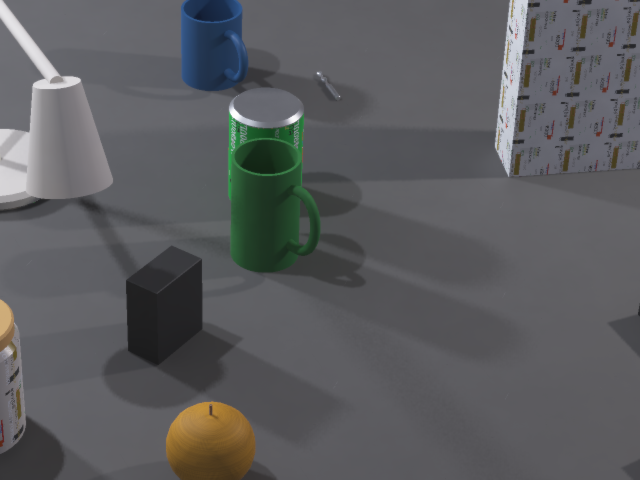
Is it more than 100 centimeters from the camera to the mug at <212, 44>?
(A) Yes (B) No
A
What is the distance between the camera and pixel <197, 53>?
(A) 206 centimeters (B) 121 centimeters
A
Depth reading at the box at <164, 304>?
(A) 28 centimeters (B) 51 centimeters (C) 92 centimeters (D) 166 centimeters
D
At what distance from the camera does pixel <526, 163> appear?
(A) 89 centimeters (B) 19 centimeters (C) 195 centimeters (D) 41 centimeters
C
Straight-line distance, the mug at <212, 44> to the box at <164, 304>?
(A) 47 centimeters (B) 86 centimeters
A
Between pixel <526, 163> and pixel <308, 137>, what's the distance?
(A) 24 centimeters (B) 12 centimeters
A
the camera and pixel <135, 409> more than 90 centimeters apart?
(A) No (B) Yes
B
What's the straight distance from pixel <135, 409> over to pixel <197, 53>?
(A) 104 centimeters (B) 197 centimeters (C) 55 centimeters
C
